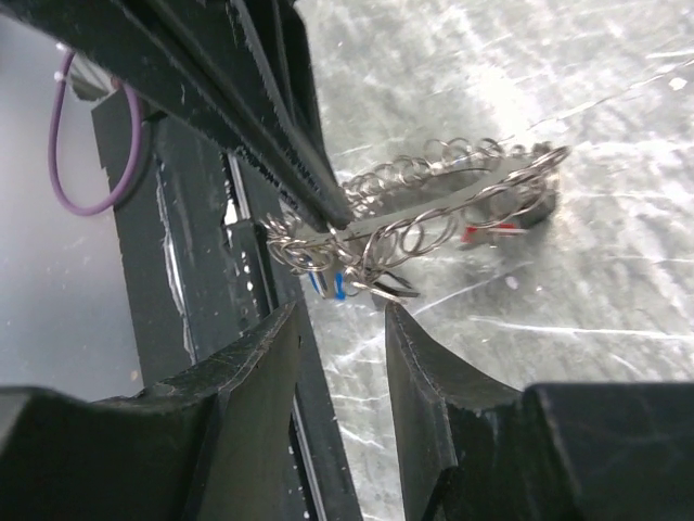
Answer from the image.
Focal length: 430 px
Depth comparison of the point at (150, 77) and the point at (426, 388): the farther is the point at (150, 77).
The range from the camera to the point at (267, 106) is 12 centimeters.
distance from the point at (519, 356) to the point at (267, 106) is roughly 20 centimeters
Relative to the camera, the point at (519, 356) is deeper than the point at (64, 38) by 15 centimeters.
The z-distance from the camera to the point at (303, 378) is 30 centimeters.
